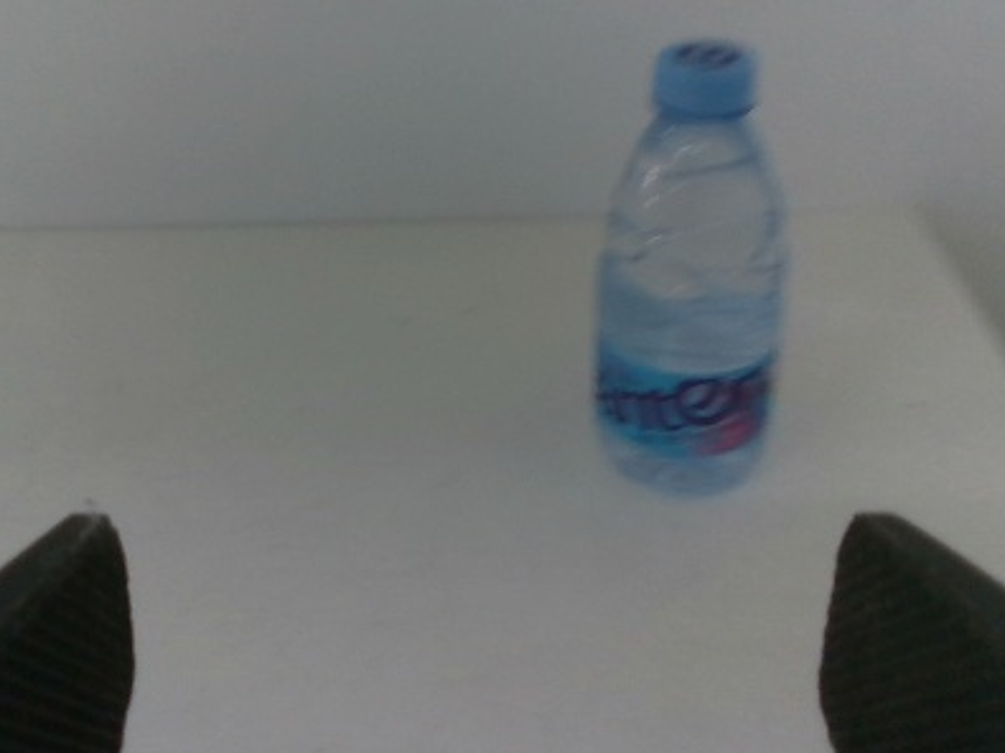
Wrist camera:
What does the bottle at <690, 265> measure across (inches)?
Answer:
I'd estimate 2.4 in.
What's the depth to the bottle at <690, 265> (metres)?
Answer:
Approximately 0.369 m.
